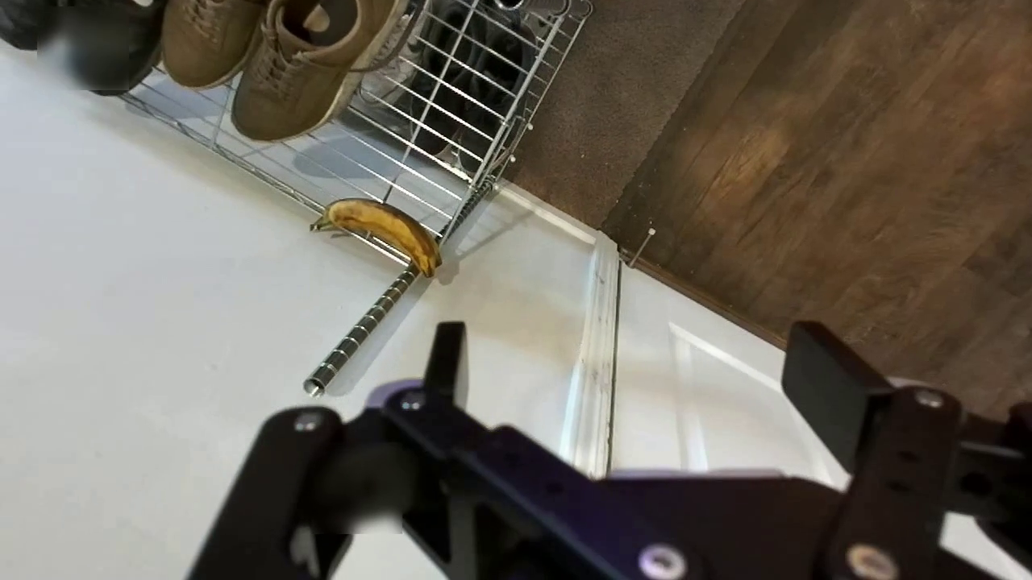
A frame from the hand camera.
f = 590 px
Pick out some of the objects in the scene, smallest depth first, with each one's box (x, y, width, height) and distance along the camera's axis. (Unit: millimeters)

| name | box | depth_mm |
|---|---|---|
| brown shoe | [231, 0, 176, 141] | 634 |
| brown shoe | [162, 0, 104, 89] | 672 |
| black shoe | [59, 0, 107, 96] | 715 |
| yellow banana | [310, 198, 131, 79] | 748 |
| white door | [611, 267, 421, 311] | 1023 |
| black shoe | [459, 22, 77, 150] | 1039 |
| black shoe | [410, 2, 75, 153] | 1046 |
| brown doormat | [507, 0, 236, 227] | 1250 |

